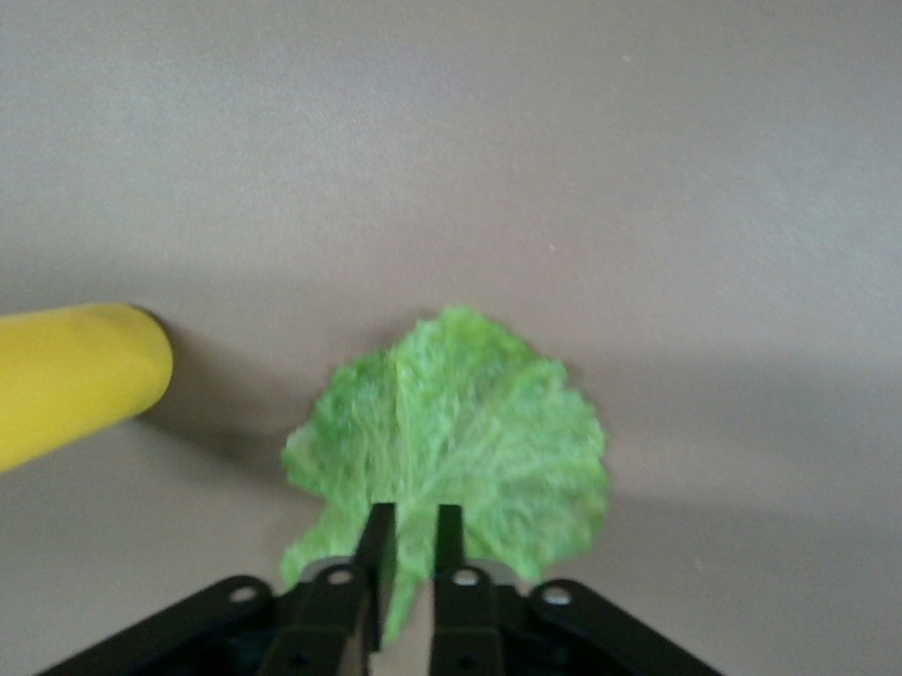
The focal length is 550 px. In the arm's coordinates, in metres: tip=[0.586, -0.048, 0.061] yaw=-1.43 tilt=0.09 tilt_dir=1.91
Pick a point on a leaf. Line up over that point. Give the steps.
Leaf: pixel (455, 416)
Where the gripper would land: (430, 500)
Offset right in the picture ≈ 0.009 m
Offset up in the picture ≈ 0.028 m
Picture right, in the arm's axes = (cos(yaw), sin(yaw)) = (cos(-1.43), sin(-1.43)) = (0.140, -0.990)
Picture up, in the arm's axes = (-sin(yaw), cos(yaw)) = (0.990, 0.140)
Move = offset right * picture right + offset up * picture up = 0.009 * (0.140, -0.990) + 0.028 * (0.990, 0.140) = (0.029, -0.005) m
New position = tip + move = (0.586, -0.048) + (0.029, -0.005) = (0.615, -0.053) m
Length of the move = sqrt(0.029^2 + (-0.005)^2) = 0.029 m
Lined up to begin with (within 0.02 m)? 0.029 >= 0.02, so no
